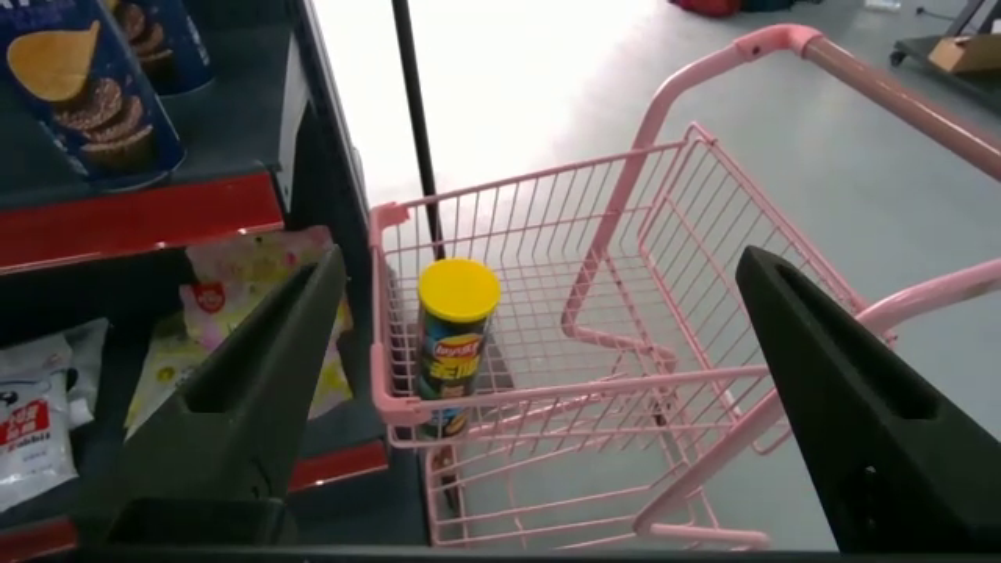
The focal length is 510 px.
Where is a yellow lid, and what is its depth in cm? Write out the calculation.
Location: (457, 286)
Endpoints: (418, 290), (499, 290)
Apparent size = 499 − 418 = 81 px
Actual size ≈ 6.6 cm
Distance = focal length × actual size ÷ apparent size = 510 × 6.6 ÷ 81 = 41.6 cm
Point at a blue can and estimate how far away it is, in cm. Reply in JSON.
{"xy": [172, 39], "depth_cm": 40.5}
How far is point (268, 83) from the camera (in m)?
0.442
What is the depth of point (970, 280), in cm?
39.1
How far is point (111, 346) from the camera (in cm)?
76.6
